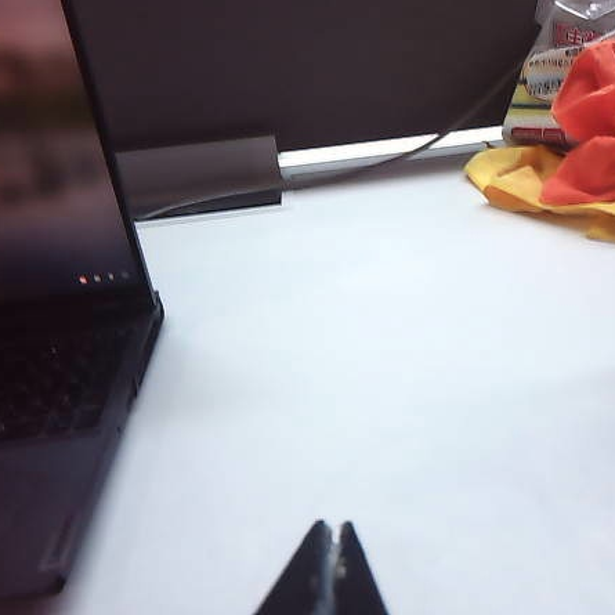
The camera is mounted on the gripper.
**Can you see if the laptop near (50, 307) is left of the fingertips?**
yep

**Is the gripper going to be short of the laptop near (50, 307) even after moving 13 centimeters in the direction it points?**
yep

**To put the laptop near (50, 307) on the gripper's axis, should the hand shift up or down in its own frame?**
down

